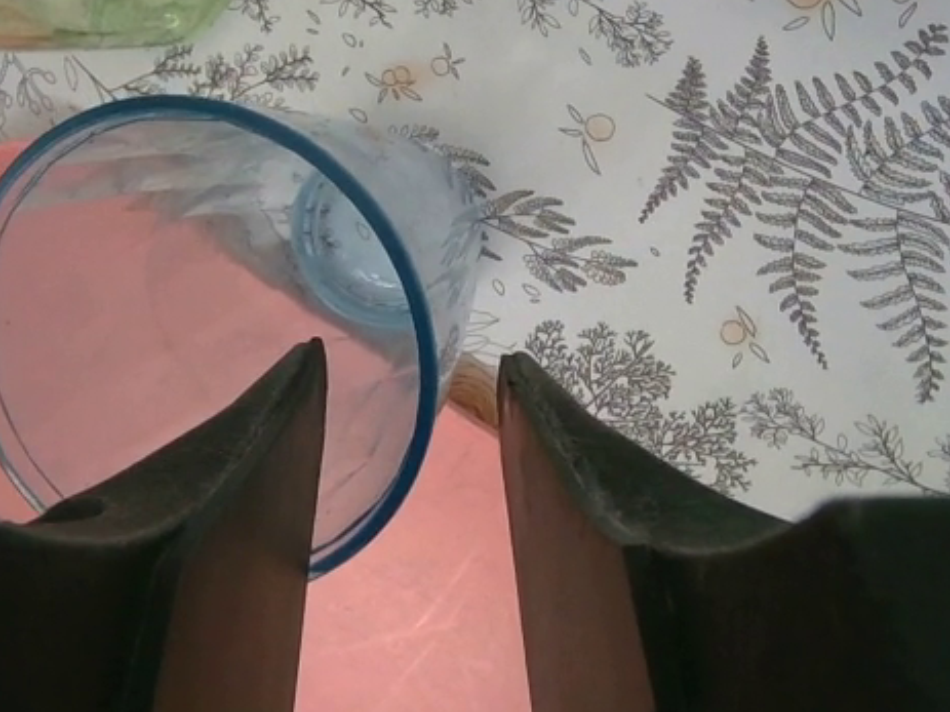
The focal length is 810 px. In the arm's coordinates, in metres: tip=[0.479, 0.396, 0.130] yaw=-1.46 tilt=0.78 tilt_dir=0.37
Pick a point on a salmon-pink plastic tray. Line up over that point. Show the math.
Salmon-pink plastic tray: pixel (413, 665)
Going straight down, the gripper lands at: (503, 281)
Error right in the picture ≈ -0.029 m
Error up in the picture ≈ -0.138 m
Picture right, in the arm's axes = (cos(yaw), sin(yaw)) = (cos(-1.46), sin(-1.46)) = (0.111, -0.994)
Picture up, in the arm's axes = (-sin(yaw), cos(yaw)) = (0.994, 0.111)
Move = error right * picture right + error up * picture up = -0.029 * (0.111, -0.994) + (-0.138) * (0.994, 0.111) = (-0.140, 0.014) m
Goal = tip + move = (0.479, 0.396) + (-0.140, 0.014) = (0.339, 0.410) m
Length of the move = sqrt((-0.140)^2 + 0.014^2) = 0.141 m
Already lined up (within 0.02 m)? 0.141 >= 0.02, so no
